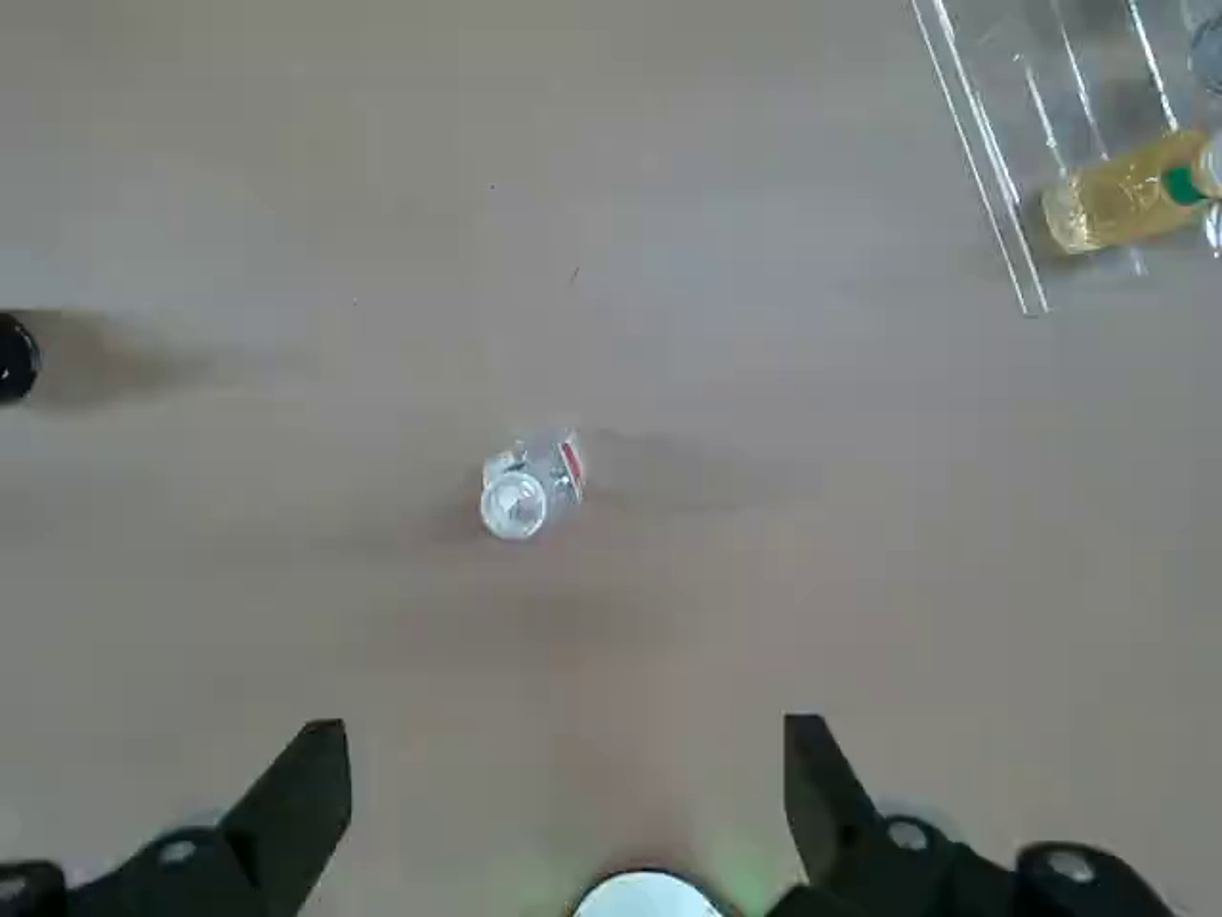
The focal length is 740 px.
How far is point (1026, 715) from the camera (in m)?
0.655
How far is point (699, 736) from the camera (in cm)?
67.6
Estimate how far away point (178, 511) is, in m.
0.676
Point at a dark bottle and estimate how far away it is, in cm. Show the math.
Position in the image: (20, 348)
Edge pixels: (20, 323), (20, 398)
Size in the image = 398 − 323 = 75 px
Actual size ≈ 6.6 cm
Depth = focal length × actual size / size in the image = 740 × 6.6 / 75 = 65.1 cm
